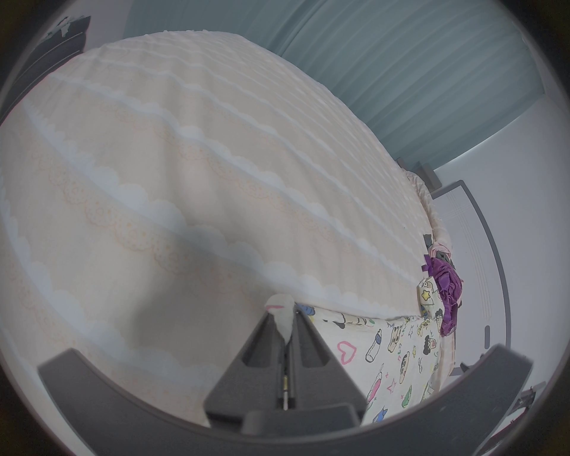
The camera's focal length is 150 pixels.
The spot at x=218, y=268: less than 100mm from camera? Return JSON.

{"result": true}

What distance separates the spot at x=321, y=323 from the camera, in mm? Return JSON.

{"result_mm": 98}

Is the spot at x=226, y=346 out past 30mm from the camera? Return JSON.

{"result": true}

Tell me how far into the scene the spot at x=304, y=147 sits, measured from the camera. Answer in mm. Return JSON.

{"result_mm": 201}

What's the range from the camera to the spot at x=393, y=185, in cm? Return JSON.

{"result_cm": 46.4}

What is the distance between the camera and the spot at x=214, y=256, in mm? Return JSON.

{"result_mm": 87}

